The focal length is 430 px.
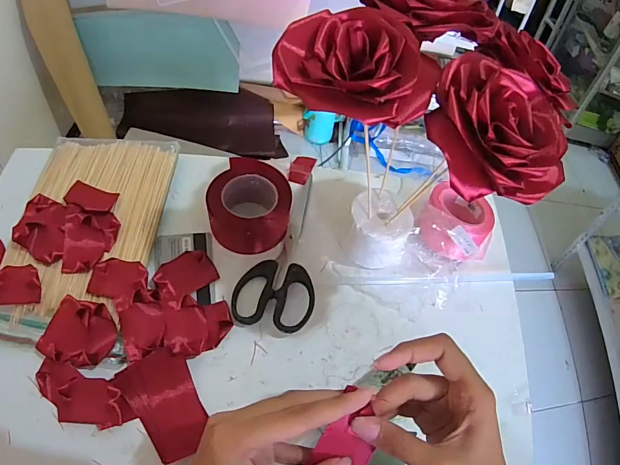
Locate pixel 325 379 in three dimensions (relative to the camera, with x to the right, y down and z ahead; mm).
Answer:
(14, 123, 340)

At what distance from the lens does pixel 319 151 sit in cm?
144.3

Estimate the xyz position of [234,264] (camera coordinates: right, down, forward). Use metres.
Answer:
(-0.070, 0.030, 0.387)

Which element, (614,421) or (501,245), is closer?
(501,245)

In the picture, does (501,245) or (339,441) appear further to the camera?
(501,245)

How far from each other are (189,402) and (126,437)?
0.202 feet

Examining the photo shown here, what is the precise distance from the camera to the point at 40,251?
0.336m

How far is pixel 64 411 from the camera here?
0.282 meters

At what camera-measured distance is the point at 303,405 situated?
7.75 inches

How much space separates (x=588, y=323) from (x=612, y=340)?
0.118m

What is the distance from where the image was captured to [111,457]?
275 millimetres

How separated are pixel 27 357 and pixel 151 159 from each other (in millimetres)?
239

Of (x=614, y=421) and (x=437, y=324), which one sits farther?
(x=614, y=421)

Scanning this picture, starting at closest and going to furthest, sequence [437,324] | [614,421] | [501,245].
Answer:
[437,324], [501,245], [614,421]

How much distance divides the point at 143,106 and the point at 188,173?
1069 mm

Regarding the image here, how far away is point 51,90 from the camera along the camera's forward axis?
1080 mm

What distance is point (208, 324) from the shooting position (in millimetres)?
346

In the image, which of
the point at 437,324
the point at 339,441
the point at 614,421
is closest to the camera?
the point at 339,441

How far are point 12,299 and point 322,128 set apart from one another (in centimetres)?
126.5

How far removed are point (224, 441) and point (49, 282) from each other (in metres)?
0.256

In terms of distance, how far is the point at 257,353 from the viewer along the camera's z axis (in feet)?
1.133

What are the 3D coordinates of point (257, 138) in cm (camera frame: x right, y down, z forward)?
(-17.3, -31.6, 139.8)

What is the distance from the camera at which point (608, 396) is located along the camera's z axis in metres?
0.994
